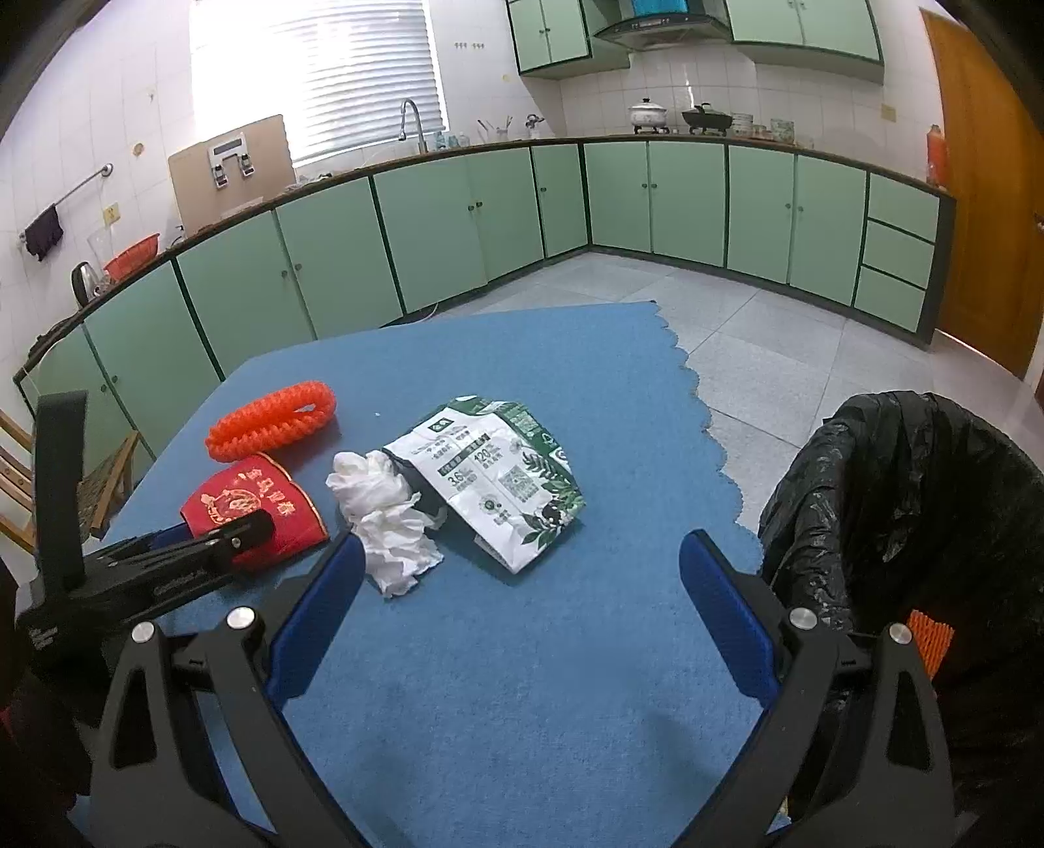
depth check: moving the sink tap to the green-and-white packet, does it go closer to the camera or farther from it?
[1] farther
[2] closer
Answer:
[2]
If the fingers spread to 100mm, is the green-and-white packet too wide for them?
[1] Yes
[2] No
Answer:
[2]
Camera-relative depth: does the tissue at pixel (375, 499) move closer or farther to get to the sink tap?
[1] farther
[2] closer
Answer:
[1]
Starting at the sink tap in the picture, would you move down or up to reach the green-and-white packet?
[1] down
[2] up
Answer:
[1]
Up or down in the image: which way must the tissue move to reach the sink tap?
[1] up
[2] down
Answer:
[1]
